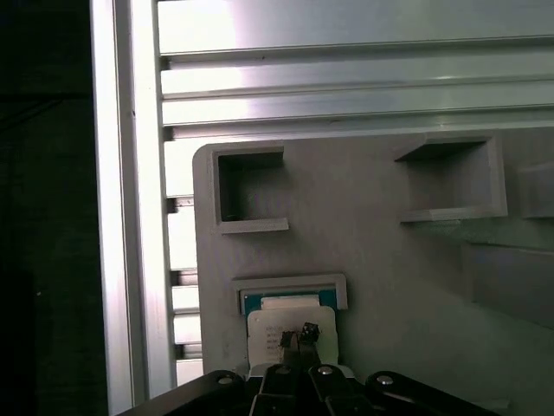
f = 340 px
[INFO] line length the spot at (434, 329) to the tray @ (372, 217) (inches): 2.7
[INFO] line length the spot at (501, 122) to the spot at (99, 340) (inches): 44.6
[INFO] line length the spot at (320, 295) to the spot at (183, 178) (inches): 3.8
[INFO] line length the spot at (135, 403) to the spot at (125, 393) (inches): 0.3
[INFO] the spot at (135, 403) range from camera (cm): 18.5
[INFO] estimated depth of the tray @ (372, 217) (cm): 18.3
